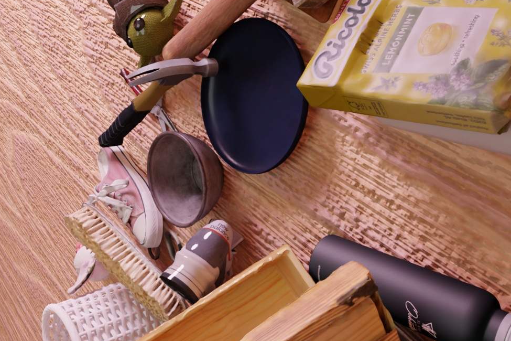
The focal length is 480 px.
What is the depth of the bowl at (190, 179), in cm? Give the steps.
Opposite edges: (183, 132), (183, 228)
Actual size ≈ 14.4 cm
Apparent size = 228 - 132 = 96 px
Depth = focal length × actual size / apparent size = 480 × 14.4 / 96 = 72.0 cm
